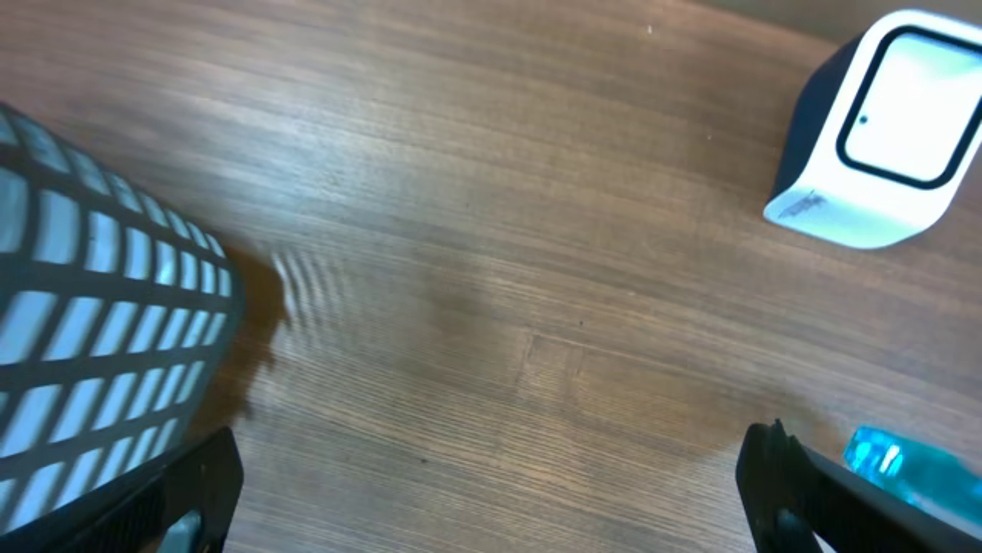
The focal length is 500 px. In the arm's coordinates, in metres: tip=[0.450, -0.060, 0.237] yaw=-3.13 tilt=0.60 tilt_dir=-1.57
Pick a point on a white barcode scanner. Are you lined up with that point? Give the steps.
White barcode scanner: at (884, 137)
Spot straight below the gripper: (486, 380)
Offset right in the picture ~ 0.237 m
Offset up in the picture ~ 0.148 m
Picture right, in the arm's axes = (cos(yaw), sin(yaw)) = (cos(-3.13), sin(-3.13)) = (-1.000, -0.012)
Picture up, in the arm's axes = (-sin(yaw), cos(yaw)) = (0.012, -1.000)
Move = offset right * picture right + offset up * picture up = 0.237 * (-1.000, -0.012) + 0.148 * (0.012, -1.000) = (-0.235, -0.151) m
New position = tip + move = (0.450, -0.060) + (-0.235, -0.151) = (0.215, -0.211) m
Distance to move = sqrt((-0.235)**2 + (-0.151)**2) = 0.279 m
Lined up (within 0.02 m)? 0.279 >= 0.02, so no
